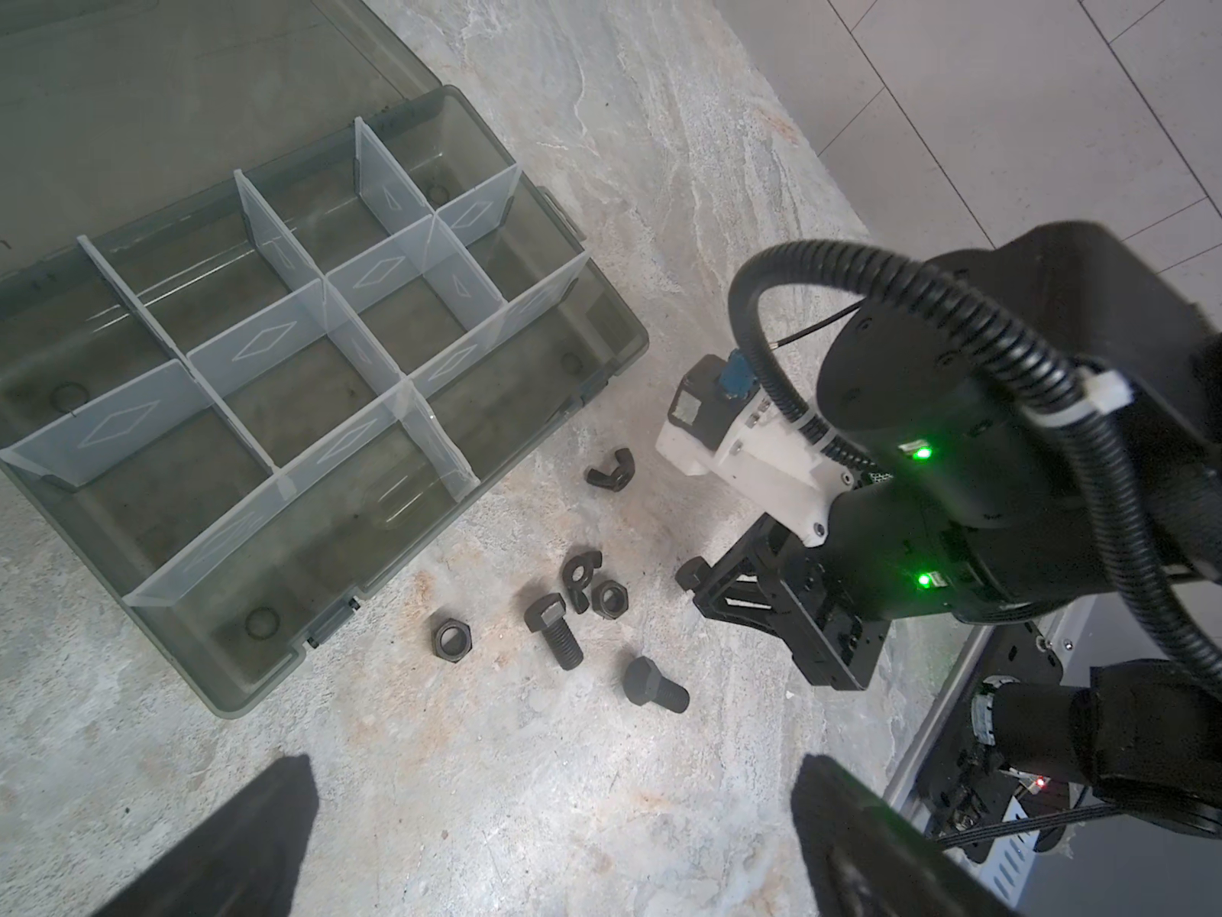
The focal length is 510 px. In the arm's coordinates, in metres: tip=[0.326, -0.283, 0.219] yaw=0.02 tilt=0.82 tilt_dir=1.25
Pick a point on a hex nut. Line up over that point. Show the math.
Hex nut: pixel (454, 635)
Going straight down, the gripper lands at: (420, 699)
Gap right in the picture: about 0.016 m
Gap up in the picture: about 0.032 m
Picture right, in the arm's axes = (cos(yaw), sin(yaw)) = (cos(0.02), sin(0.02)) = (1.000, 0.020)
Picture up, in the arm's axes = (-sin(yaw), cos(yaw)) = (-0.020, 1.000)
Move = gap right * picture right + gap up * picture up = 0.016 * (1.000, 0.020) + 0.032 * (-0.020, 1.000) = (0.015, 0.032) m
New position = tip + move = (0.326, -0.283) + (0.015, 0.032) = (0.341, -0.251) m
Length of the move = sqrt(0.015^2 + 0.032^2) = 0.035 m
Lined up already (within 0.02 m)? 0.035 >= 0.02, so no
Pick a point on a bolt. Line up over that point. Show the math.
Bolt: pixel (648, 685)
Going straight down, the gripper lands at: (420, 699)
Gap right in the picture: about 0.128 m
Gap up in the picture: about 0.004 m
Picture right, in the arm's axes = (cos(yaw), sin(yaw)) = (cos(0.02), sin(0.02)) = (1.000, 0.020)
Picture up, in the arm's axes = (-sin(yaw), cos(yaw)) = (-0.020, 1.000)
Move = gap right * picture right + gap up * picture up = 0.128 * (1.000, 0.020) + 0.004 * (-0.020, 1.000) = (0.128, 0.007) m
New position = tip + move = (0.326, -0.283) + (0.128, 0.007) = (0.454, -0.276) m
Length of the move = sqrt(0.128^2 + 0.007^2) = 0.128 m
Lined up already (within 0.02 m)? 0.128 >= 0.02, so no
